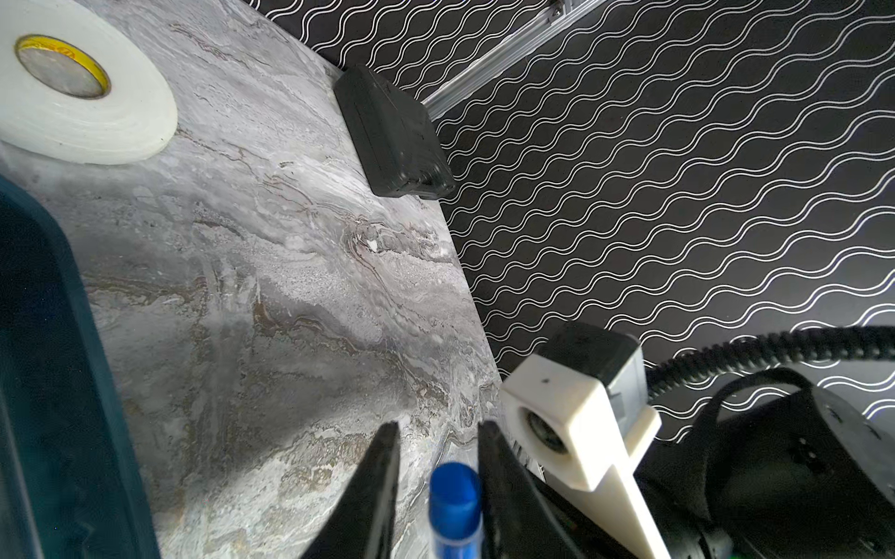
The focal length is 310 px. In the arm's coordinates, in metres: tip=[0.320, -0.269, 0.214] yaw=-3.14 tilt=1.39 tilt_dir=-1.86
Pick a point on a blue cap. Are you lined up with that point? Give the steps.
Blue cap: at (455, 498)
Where the gripper would land, going straight down: (137, 506)
Offset right in the picture ≈ -0.008 m, ignoring height (the point only appears right of the landing spot because of the viewpoint)
Offset up in the picture ≈ -0.015 m, ignoring height (the point only appears above the landing spot because of the viewpoint)
Picture right, in the arm's axes = (cos(yaw), sin(yaw)) = (cos(-3.14), sin(-3.14)) = (-1.000, -0.002)
Picture up, in the arm's axes = (-sin(yaw), cos(yaw)) = (0.002, -1.000)
Move = offset right * picture right + offset up * picture up = -0.008 * (-1.000, -0.002) + (-0.015) * (0.002, -1.000) = (0.008, 0.015) m
Goal = tip + move = (0.320, -0.269) + (0.008, 0.015) = (0.328, -0.254) m
Length of the move = sqrt(0.008^2 + 0.015^2) = 0.017 m
Lined up (within 0.02 m)? 0.017 < 0.02, so yes
